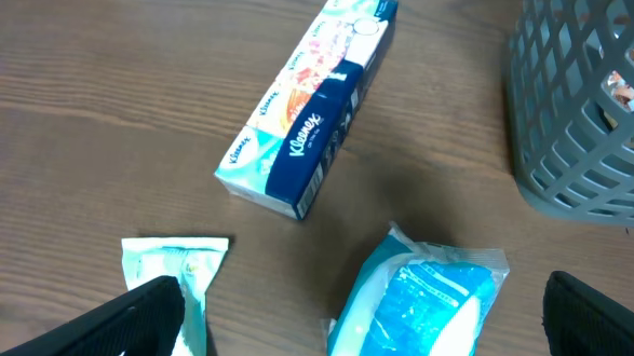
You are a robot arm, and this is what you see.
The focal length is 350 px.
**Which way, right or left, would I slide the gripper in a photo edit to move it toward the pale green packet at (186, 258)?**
left

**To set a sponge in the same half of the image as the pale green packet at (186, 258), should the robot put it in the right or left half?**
left

